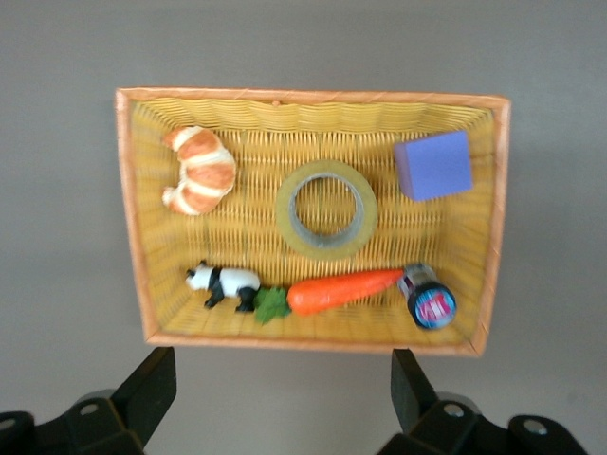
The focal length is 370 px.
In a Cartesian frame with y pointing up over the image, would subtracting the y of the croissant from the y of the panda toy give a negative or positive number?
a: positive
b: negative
b: negative
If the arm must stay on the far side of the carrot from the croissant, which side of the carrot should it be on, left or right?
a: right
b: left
a: right
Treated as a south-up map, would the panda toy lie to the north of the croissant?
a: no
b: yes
b: yes
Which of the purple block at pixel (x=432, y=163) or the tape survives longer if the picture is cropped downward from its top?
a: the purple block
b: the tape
b: the tape
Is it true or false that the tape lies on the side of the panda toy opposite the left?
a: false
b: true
b: true
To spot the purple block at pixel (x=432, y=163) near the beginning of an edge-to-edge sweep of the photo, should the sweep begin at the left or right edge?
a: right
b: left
a: right
